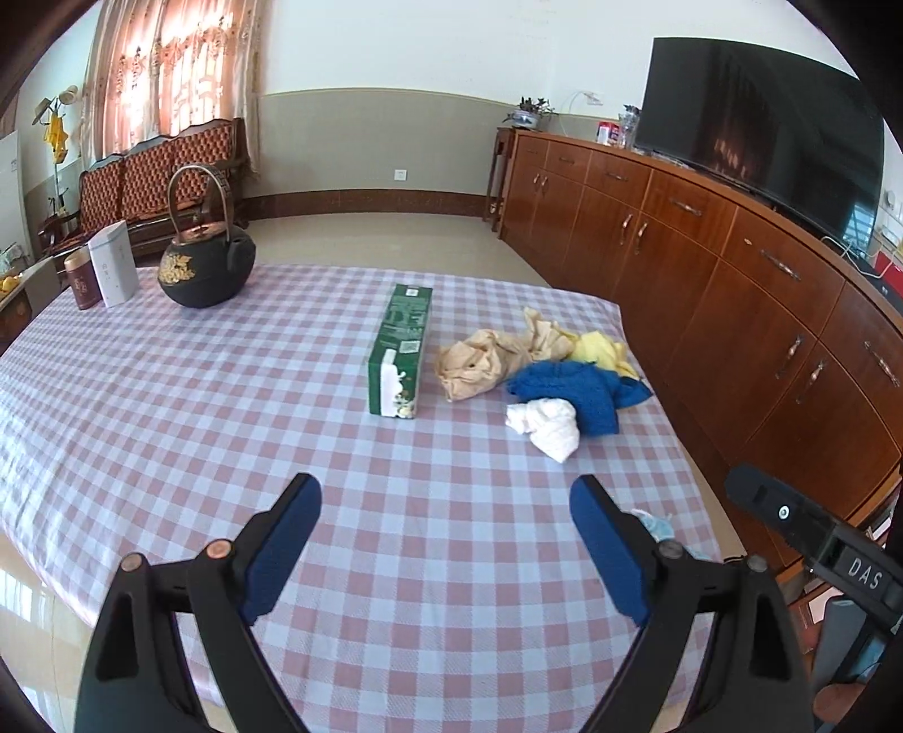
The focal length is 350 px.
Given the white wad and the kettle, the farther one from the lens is the kettle.
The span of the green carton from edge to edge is 38 mm.
